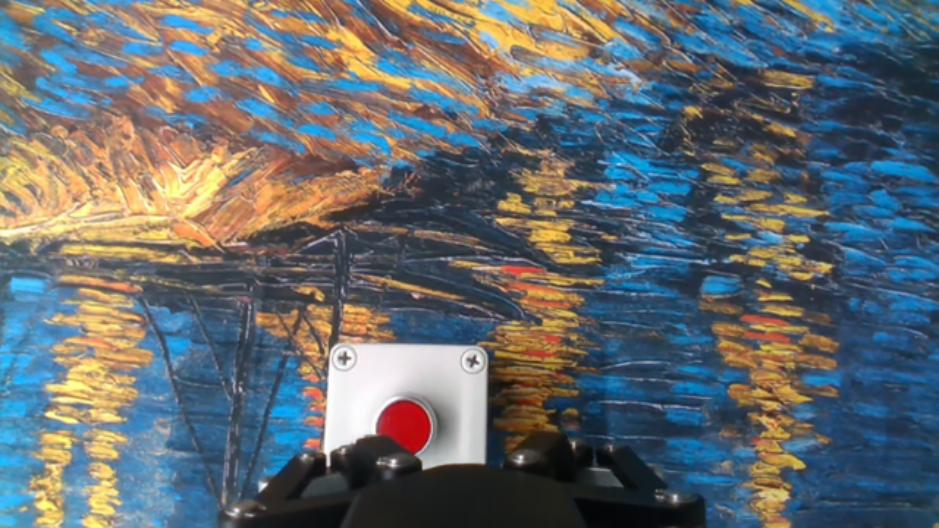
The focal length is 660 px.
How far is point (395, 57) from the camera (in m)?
0.39
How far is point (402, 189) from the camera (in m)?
0.37
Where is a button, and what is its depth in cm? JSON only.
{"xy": [405, 420], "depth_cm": 27.0}
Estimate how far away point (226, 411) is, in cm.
35.7
